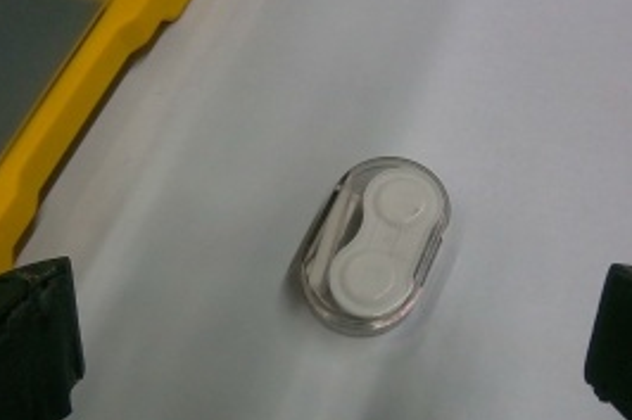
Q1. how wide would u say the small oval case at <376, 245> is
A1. roughly 4.0cm

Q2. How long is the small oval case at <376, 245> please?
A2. roughly 6.4cm

